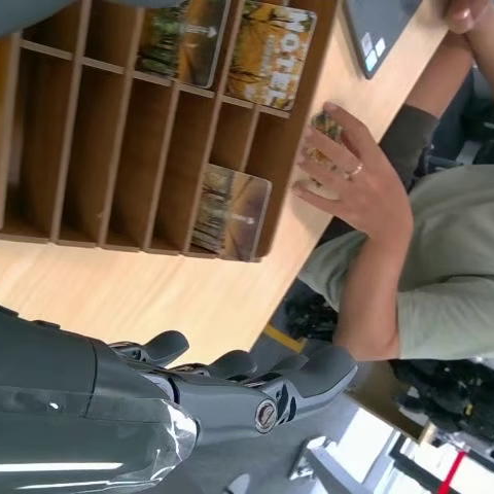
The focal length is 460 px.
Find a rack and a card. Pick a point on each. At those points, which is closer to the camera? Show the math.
Rack: at (115, 133), depth ≈ 26.3 cm
Card: at (234, 200), depth ≈ 30.8 cm
Comparison: 26.3 < 30.8
Closer: rack
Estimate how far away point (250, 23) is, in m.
0.28
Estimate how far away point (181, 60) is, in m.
0.26
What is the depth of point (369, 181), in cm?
45.7
